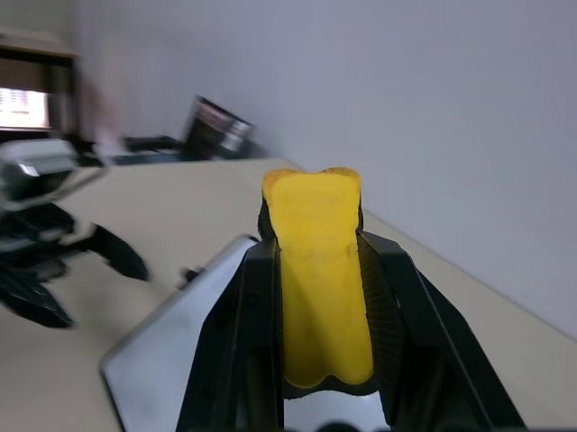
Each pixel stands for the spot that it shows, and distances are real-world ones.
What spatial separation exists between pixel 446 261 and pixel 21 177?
63.8 centimetres

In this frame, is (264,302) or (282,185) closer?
(264,302)

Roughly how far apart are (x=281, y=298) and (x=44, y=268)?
0.28 m

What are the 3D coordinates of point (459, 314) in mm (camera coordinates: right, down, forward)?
(33, 18, 66)

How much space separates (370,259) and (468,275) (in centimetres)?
62.9

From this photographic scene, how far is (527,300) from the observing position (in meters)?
0.57

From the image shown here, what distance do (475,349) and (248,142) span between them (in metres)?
0.93

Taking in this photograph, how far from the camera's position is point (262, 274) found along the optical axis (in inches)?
2.90

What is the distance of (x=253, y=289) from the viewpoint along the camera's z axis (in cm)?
7.0

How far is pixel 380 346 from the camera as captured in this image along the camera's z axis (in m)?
0.07

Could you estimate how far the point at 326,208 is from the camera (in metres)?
0.09

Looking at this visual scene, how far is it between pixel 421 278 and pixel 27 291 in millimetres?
278

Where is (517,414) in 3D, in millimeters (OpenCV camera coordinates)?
(36, 31, 54)

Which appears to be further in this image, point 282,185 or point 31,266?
point 31,266

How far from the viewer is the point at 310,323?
0.270 ft

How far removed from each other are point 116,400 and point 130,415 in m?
0.02

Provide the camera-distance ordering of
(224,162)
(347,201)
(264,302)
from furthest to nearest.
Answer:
(224,162) → (347,201) → (264,302)

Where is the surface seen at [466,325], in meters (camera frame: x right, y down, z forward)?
(0.033, 0.020, 0.065)

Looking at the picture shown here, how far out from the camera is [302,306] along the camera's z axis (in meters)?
0.08

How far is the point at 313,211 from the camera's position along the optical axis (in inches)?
3.71

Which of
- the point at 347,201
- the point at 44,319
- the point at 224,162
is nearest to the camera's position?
the point at 347,201

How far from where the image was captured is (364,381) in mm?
77
